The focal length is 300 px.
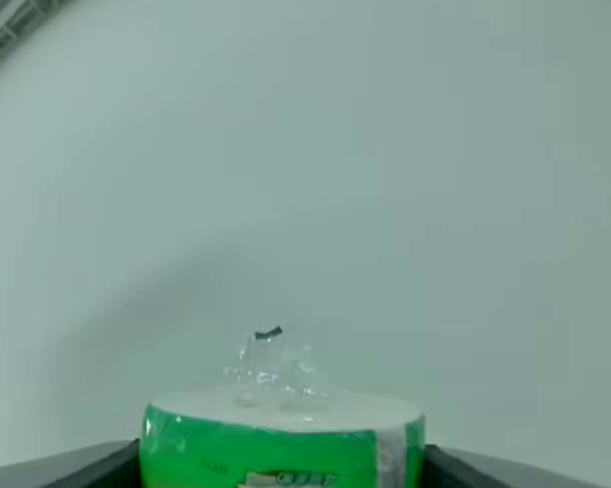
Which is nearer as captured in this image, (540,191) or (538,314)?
(538,314)

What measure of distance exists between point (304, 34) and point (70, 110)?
1.104ft

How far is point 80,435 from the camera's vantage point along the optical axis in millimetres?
180

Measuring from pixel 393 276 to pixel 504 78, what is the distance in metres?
0.225

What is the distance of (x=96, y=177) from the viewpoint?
0.279 meters

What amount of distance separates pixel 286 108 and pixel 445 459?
0.273 meters

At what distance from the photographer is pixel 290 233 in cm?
21.5

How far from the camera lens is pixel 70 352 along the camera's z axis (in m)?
0.209

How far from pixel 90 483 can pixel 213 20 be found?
0.485 m

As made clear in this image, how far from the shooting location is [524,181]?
202 mm

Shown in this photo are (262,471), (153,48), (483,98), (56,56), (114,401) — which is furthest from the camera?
(56,56)

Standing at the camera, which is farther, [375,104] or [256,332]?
[375,104]

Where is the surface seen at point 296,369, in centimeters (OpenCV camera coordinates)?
(-0.5, 7.8, 17.6)

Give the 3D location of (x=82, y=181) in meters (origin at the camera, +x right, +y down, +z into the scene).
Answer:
(-0.242, -0.076, 0.283)

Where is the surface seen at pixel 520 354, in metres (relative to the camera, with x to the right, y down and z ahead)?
(0.136, 0.064, 0.159)

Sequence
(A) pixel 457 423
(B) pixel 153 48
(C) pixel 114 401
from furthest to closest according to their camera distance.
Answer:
(B) pixel 153 48 > (C) pixel 114 401 > (A) pixel 457 423

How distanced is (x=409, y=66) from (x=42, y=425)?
1.571ft

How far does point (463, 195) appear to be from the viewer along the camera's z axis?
205mm

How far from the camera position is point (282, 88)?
275 millimetres

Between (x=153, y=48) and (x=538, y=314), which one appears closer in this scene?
(x=538, y=314)

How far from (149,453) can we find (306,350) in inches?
4.84

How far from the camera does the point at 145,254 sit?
230 millimetres

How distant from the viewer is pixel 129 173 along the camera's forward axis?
0.270 metres
